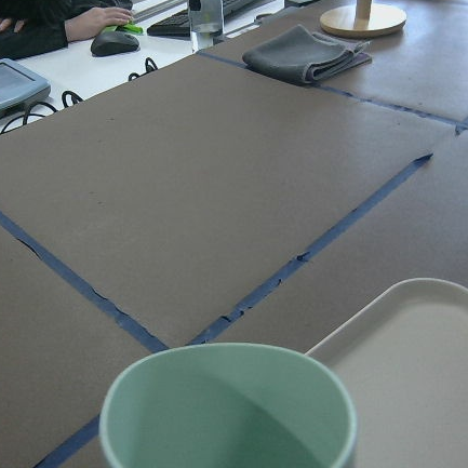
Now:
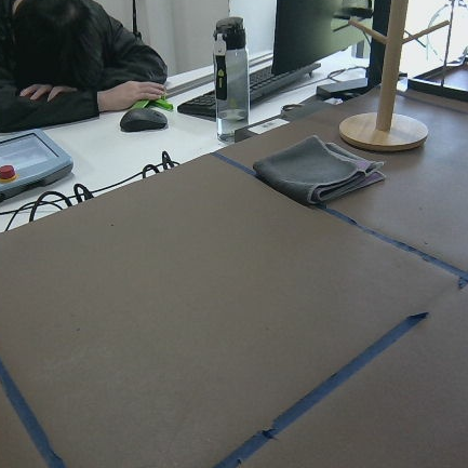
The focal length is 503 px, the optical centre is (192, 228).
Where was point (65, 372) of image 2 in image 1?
[95, 235]
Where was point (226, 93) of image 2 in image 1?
[199, 3]
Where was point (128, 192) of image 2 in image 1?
[120, 91]
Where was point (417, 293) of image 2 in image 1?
[419, 141]
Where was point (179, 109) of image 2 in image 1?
[149, 32]
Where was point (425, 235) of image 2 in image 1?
[417, 98]
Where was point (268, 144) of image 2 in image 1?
[253, 39]
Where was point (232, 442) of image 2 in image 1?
[270, 268]
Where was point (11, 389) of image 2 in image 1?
[44, 254]
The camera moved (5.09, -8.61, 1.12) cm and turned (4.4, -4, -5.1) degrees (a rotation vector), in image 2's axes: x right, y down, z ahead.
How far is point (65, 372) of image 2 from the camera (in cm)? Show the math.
Same point in image 1: (95, 235)
Lens distortion: small
Without the rotation = (95, 235) rotated by (-4.4, 4, 5.1) degrees = (129, 266)
Parallax in y = 266 - 372 = -106 px
Pixels from centre = 266 - 228 = 38 px
Depth = (focal length · move down - pixels from centre · move ahead) / parallax = (503 · (-8.61) - 38 · 1.12) / (-106) = (-4330.83 - 42.56) / (-106) = -4373.39 / (-106) = 41.3 cm
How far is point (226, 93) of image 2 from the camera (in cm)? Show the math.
Same point in image 1: (199, 3)
Lens distortion: small
Without the rotation = (199, 3) rotated by (-4.4, 4, 5.1) degrees = (251, 50)
Parallax in y = 50 - 93 = -43 px
Pixels from centre = 50 - 228 = -178 px
Depth = (focal length · move down - pixels from centre · move ahead) / parallax = (503 · (-8.61) - (-178) · 1.12) / (-43) = (-4330.83 - (-199.36)) / (-43) = -4131.47 / (-43) = 96.1 cm
